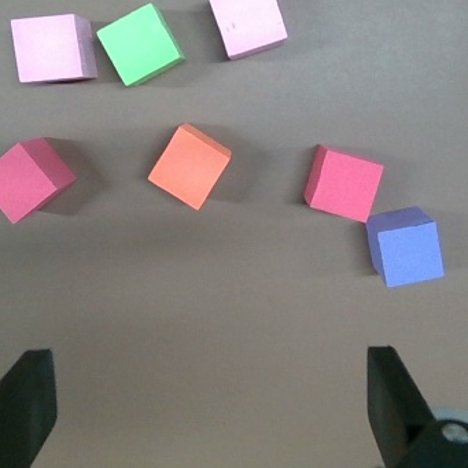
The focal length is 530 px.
Name the side of the pink block at pixel (29, 176) where the green block at pixel (142, 48) isn't, left or right.
Answer: left
To push the green block at pixel (142, 48) off the nearer of the photo's left and right edges, which side of it do I poke, right or left?
Answer: right
On which side should I place a label so it sits over the pink block at pixel (29, 176), right or left?
Answer: left
Of the orange block at pixel (194, 159) or the pink cube at pixel (343, 180), which one would someone be wrong to call the one on the left in this photo?
Answer: the pink cube
